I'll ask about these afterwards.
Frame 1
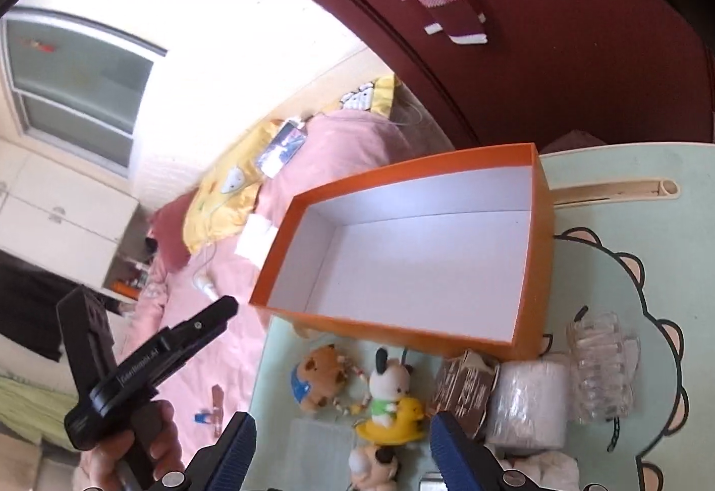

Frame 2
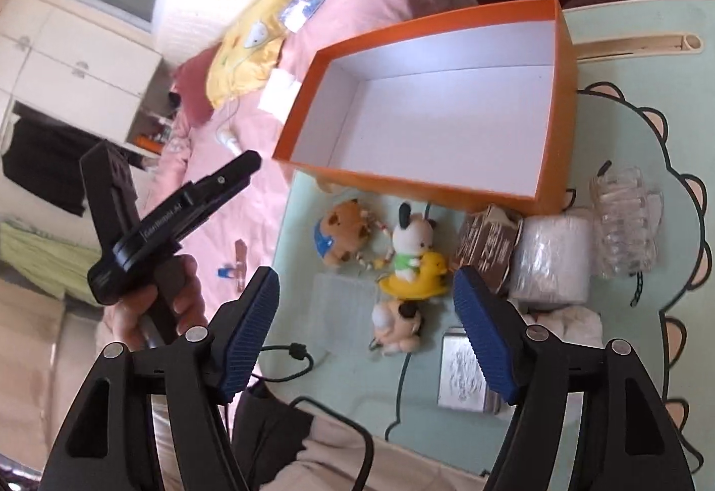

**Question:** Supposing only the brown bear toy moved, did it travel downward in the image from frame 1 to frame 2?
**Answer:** no

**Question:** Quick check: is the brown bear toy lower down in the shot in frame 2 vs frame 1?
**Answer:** no

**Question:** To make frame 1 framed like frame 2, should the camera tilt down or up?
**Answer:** down

